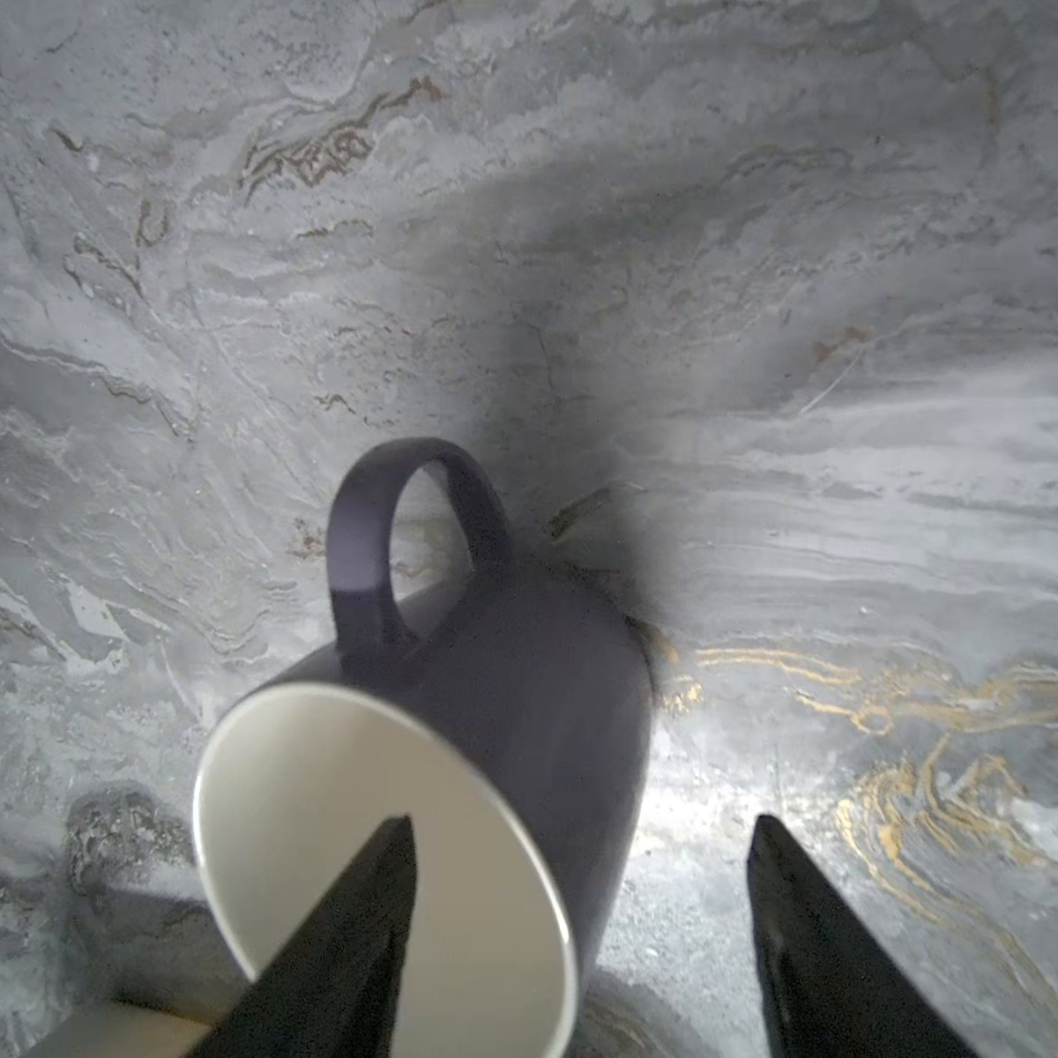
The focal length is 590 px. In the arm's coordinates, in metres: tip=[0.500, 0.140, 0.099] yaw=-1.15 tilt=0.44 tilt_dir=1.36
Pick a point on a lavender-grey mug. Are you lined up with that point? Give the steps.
Lavender-grey mug: at (464, 718)
Where the gripper would land: (578, 842)
Offset right in the image ≈ -0.022 m
Offset up in the image ≈ 0.015 m
Image right, in the arm's axes = (cos(yaw), sin(yaw)) = (cos(-1.15), sin(-1.15)) = (0.408, -0.913)
Image up, in the arm's axes = (-sin(yaw), cos(yaw)) = (0.913, 0.408)
Move = offset right × image right + offset up × image up = -0.022 × (0.408, -0.913) + 0.015 × (0.913, 0.408) = (0.005, 0.026) m
Target = tip + move = (0.500, 0.140) + (0.005, 0.026) = (0.505, 0.166) m
Distance to move = √(0.005² + 0.026²) = 0.026 m
Lined up (within 0.02 m)? 0.026 ≥ 0.02, so no
